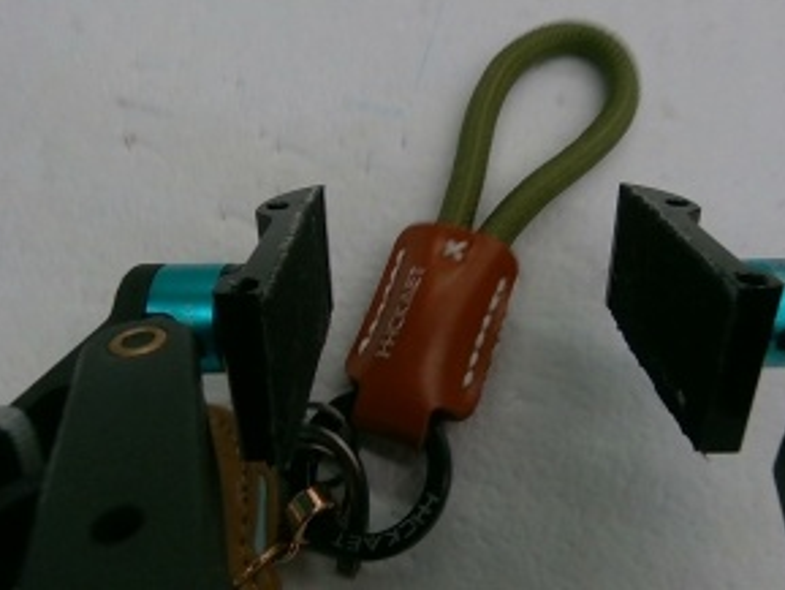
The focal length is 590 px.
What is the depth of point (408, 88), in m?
0.135
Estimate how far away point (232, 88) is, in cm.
13.5
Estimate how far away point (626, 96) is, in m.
0.126
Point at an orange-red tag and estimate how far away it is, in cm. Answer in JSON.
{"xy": [433, 322], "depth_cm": 9.9}
